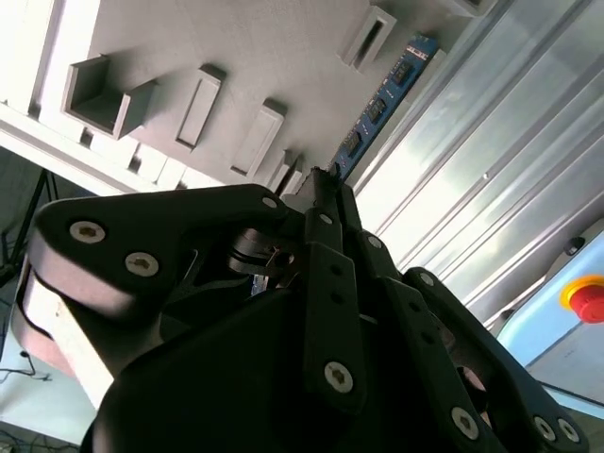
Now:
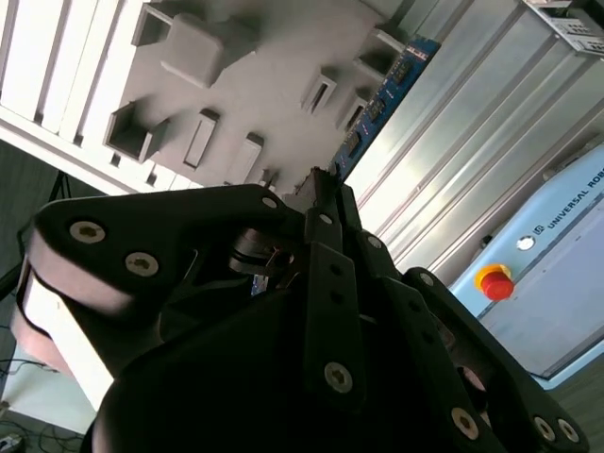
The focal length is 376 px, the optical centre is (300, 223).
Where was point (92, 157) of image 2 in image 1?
[55, 134]
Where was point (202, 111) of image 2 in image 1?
[202, 67]
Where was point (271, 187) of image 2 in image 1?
[295, 174]
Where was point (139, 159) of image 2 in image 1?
[113, 134]
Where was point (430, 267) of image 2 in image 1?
[493, 277]
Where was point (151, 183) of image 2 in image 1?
[134, 170]
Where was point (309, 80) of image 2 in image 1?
[352, 20]
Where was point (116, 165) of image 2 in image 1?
[87, 146]
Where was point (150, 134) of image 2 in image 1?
[127, 97]
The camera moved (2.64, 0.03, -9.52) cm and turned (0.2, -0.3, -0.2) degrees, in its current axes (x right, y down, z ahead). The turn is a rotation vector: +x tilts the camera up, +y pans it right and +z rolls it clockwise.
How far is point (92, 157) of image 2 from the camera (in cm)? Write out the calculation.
Match in image 1: (55, 134)
Lens distortion: small
With the camera's turn undone = (55, 134) rotated by (-0.2, 0.3, 0.2) degrees = (58, 135)
Disparity in x = 58 - 92 = -34 px
Pixels from centre = 58 - 300 = -242 px
Depth = (focal length * move right - pixels from centre * move ahead) / disparity = (376 * 2.64 - (-242) * (-9.52)) / (-34) = (992.64 - 2303.84) / (-34) = -1311.2 / (-34) = 38.6 cm
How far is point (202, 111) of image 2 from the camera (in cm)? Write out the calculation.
Match in image 1: (202, 67)
Lens distortion: small
With the camera's turn undone = (202, 67) rotated by (-0.2, 0.3, 0.2) degrees = (205, 68)
Disparity in y = 68 - 111 = -43 px
Pixels from centre = 68 - 223 = -155 px
Depth = (focal length * move down - pixels from centre * move ahead) / disparity = (376 * 0.03 - (-155) * (-9.52)) / (-43) = (11.28 - 1475.6) / (-43) = -1464.32 / (-43) = 34.1 cm
